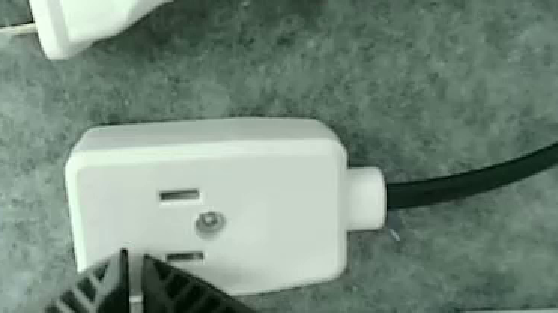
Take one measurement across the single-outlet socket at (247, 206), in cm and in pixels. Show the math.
Actual span ≈ 5.8 cm
Opposite edges: (68, 206), (387, 206)
Apparent span = 387 - 68 = 319 px
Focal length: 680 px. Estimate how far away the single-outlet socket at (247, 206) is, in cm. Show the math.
Depth = focal length × actual span / apparent span = 680 × 5.8 / 319 = 12.4 cm
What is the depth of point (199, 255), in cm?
12.3
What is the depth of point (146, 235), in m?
0.120
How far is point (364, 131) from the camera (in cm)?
13.7
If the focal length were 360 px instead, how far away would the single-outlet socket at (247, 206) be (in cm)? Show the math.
Depth = focal length × actual span / apparent span = 360 × 5.8 / 319 = 6.5 cm
